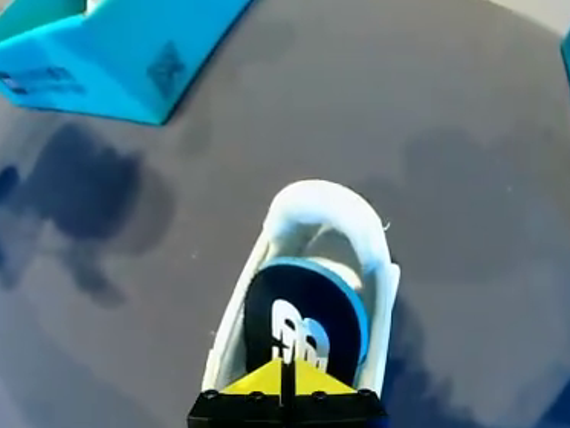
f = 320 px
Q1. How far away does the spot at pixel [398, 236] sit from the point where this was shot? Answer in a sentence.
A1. I'd say 22.3 cm.

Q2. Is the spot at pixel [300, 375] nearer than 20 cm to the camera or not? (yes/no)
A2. Yes.

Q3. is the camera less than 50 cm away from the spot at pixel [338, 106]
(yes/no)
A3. Yes.

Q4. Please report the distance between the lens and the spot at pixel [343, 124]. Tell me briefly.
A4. 26.0 cm from the camera.

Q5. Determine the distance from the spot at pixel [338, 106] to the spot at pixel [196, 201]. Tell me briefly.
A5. 14.4 cm

